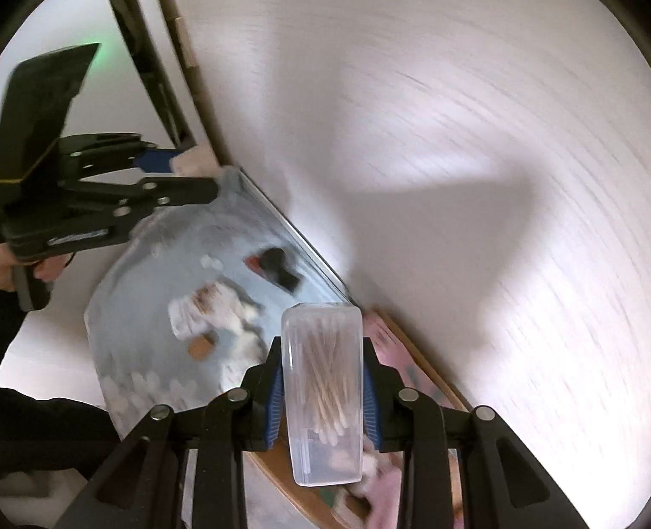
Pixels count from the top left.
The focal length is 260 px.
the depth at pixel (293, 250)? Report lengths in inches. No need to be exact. 14 in
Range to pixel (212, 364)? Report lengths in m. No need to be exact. 0.31 m
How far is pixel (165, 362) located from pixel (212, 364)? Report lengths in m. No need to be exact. 0.08 m
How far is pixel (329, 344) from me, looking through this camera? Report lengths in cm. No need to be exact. 10 cm
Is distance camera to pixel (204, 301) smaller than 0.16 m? no
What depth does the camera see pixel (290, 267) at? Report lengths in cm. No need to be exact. 35 cm
